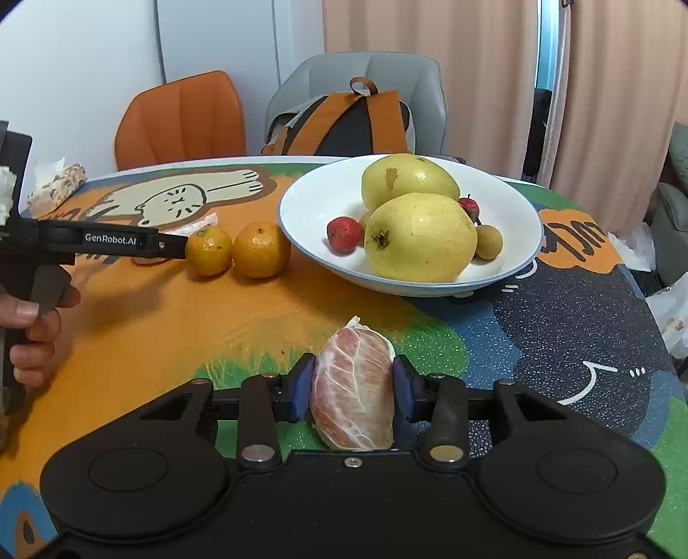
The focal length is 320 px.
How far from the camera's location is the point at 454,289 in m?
0.170

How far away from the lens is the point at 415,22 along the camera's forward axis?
3.265 feet

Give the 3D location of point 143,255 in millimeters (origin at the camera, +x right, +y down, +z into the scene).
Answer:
(-138, -19, 179)

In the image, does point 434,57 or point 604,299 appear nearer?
point 604,299

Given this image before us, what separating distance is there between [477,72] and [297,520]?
4.911ft

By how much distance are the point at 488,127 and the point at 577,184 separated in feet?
1.792

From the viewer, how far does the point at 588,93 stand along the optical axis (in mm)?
945

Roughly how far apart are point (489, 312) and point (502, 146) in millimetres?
1384

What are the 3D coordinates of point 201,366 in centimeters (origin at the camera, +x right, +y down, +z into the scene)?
(-9.1, 4.9, 17.2)

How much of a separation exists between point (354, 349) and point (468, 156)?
1454 mm

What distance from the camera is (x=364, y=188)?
250 millimetres

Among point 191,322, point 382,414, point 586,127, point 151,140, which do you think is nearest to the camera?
point 382,414

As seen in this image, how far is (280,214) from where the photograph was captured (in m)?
0.221

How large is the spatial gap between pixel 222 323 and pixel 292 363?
0.060 metres

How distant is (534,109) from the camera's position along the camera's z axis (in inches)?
46.45

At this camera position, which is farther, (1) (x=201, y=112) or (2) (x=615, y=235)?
(2) (x=615, y=235)

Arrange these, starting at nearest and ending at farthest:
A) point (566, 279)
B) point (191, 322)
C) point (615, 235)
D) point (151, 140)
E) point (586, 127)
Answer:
point (191, 322) < point (566, 279) < point (151, 140) < point (586, 127) < point (615, 235)

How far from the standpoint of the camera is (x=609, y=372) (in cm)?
15.3

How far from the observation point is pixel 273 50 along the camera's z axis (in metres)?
0.807

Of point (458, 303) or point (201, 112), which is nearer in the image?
point (458, 303)

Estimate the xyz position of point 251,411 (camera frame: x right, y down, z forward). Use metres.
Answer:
(-0.026, 0.032, 0.073)

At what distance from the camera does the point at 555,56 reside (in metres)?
0.944

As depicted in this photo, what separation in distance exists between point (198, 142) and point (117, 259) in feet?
2.739
